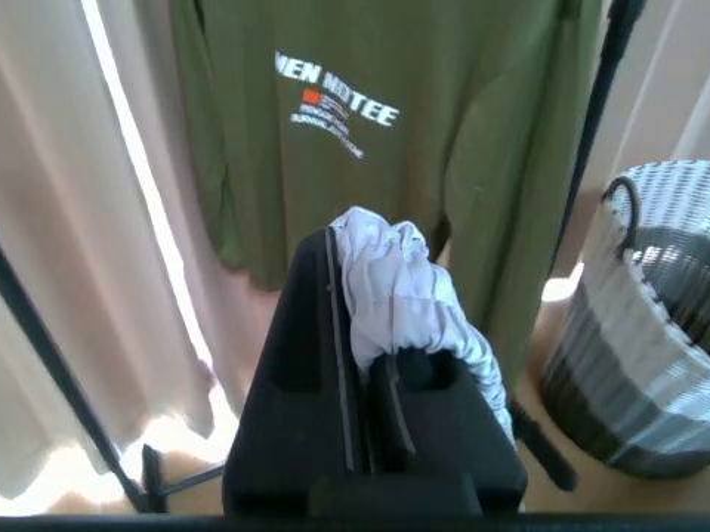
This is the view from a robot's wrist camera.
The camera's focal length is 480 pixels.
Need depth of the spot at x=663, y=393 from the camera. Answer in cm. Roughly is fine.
About 69 centimeters
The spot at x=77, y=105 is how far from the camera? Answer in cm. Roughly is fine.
About 48 centimeters
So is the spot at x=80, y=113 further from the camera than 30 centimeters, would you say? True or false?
True
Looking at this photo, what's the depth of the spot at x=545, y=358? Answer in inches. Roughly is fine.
About 42 inches
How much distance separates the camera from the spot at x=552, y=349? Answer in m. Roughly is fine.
About 1.01 meters
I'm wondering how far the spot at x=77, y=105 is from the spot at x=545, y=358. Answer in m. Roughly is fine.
About 0.99 meters
